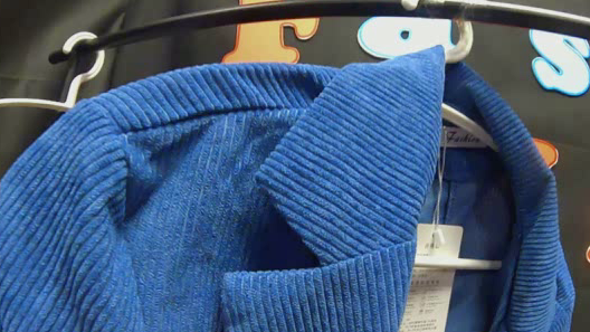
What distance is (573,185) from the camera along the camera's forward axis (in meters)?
0.599

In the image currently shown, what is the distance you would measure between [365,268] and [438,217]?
0.097m

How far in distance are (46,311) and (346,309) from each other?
11.2cm

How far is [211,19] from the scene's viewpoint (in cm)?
24.7

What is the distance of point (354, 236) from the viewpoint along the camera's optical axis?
0.429ft

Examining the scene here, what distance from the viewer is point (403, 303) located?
0.427ft

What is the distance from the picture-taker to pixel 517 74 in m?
0.642

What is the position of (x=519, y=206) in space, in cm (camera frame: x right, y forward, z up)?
(14.0, 19.1, -2.5)

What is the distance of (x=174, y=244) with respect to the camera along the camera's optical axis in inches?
4.68

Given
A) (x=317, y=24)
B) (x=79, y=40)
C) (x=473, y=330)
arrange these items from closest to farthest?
1. (x=473, y=330)
2. (x=79, y=40)
3. (x=317, y=24)

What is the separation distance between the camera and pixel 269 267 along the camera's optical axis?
0.445 ft

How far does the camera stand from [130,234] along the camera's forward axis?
0.374ft

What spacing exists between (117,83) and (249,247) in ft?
2.769

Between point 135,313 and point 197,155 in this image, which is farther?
point 197,155

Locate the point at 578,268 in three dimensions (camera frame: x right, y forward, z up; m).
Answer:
(0.627, 0.576, -0.240)

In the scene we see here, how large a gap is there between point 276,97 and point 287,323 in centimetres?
10.2

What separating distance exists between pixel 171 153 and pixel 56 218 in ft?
0.164

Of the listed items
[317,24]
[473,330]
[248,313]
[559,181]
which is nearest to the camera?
[248,313]

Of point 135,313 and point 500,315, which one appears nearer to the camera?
point 135,313

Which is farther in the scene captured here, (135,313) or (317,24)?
(317,24)

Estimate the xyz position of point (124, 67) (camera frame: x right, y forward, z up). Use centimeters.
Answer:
(-43.2, 80.6, 29.2)

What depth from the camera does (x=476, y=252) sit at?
0.677ft

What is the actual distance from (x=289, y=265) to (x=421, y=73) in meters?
0.118
